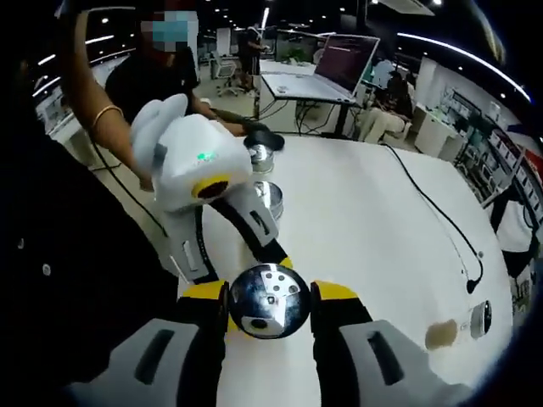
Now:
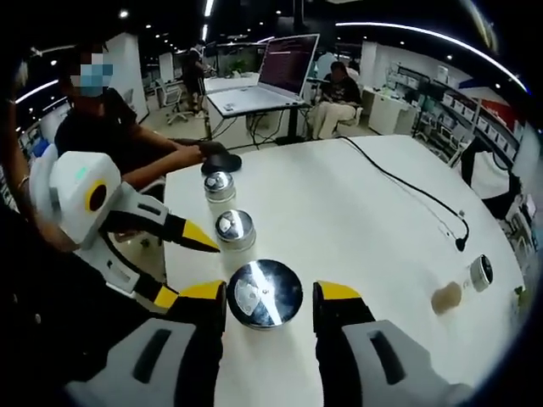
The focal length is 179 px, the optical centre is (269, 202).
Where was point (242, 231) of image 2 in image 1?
[269, 202]
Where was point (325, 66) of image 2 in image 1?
[382, 73]
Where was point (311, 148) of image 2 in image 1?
[355, 148]
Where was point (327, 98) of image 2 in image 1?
[379, 105]
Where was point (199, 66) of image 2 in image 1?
[255, 47]
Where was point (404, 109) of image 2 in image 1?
[451, 136]
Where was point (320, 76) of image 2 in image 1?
[375, 82]
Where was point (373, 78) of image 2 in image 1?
[428, 97]
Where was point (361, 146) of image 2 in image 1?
[403, 160]
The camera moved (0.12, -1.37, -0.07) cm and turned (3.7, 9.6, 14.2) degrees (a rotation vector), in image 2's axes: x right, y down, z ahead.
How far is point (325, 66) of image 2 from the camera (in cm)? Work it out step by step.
Same point in image 1: (382, 73)
Lens distortion: too large to triangulate
Depth ≈ 270.8 cm
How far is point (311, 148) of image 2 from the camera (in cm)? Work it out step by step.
Same point in image 1: (355, 148)
Lens distortion: too large to triangulate
Depth ≈ 51.3 cm
